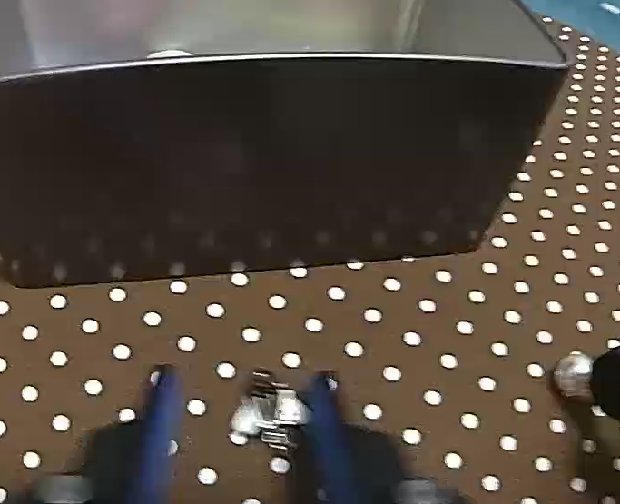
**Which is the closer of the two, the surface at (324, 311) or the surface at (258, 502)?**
the surface at (258, 502)

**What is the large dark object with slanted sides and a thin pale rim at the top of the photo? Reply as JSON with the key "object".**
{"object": "container"}

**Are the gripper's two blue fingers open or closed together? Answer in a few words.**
Open, with a gap between

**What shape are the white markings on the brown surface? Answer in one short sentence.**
The white markings are round dots.

